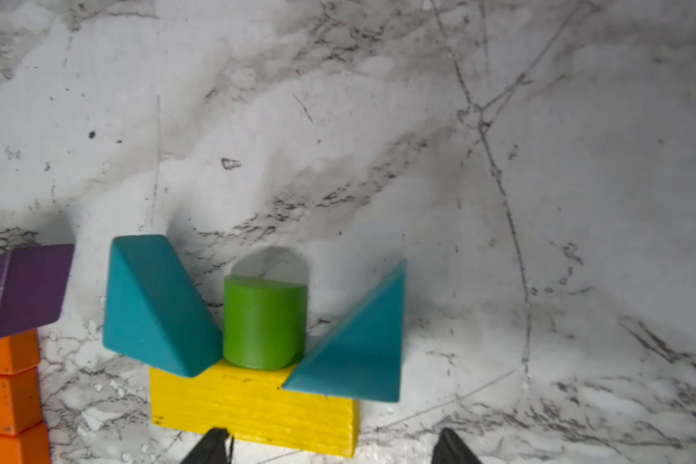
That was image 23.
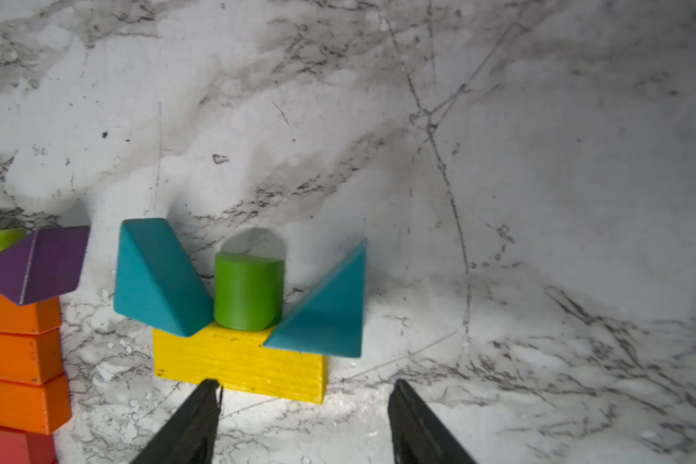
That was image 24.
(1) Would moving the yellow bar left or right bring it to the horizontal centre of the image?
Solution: Right
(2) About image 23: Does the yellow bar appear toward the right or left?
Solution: Left
